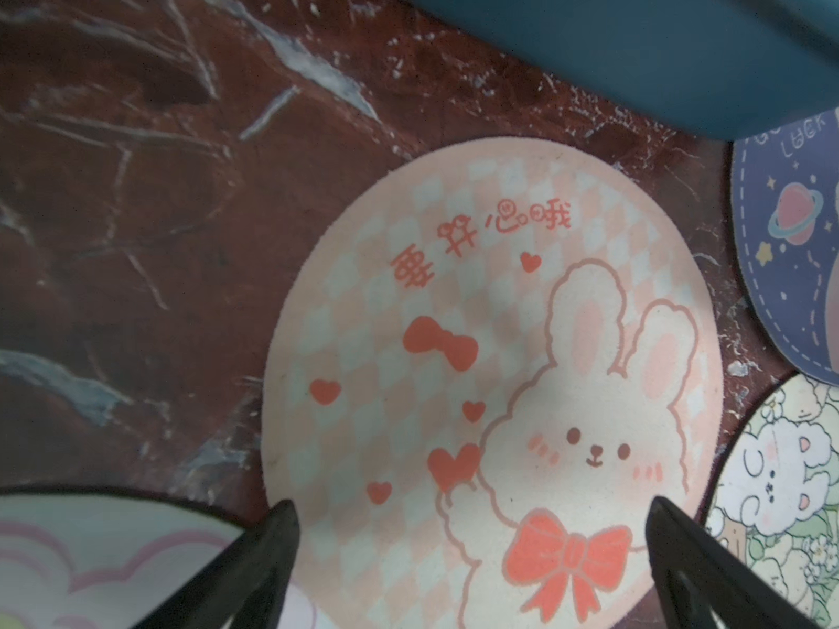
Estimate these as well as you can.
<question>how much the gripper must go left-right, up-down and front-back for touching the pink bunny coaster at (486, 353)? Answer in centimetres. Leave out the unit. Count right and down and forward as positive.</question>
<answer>[0.5, -2.1, 4.1]</answer>
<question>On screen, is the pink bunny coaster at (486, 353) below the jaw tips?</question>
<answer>no</answer>
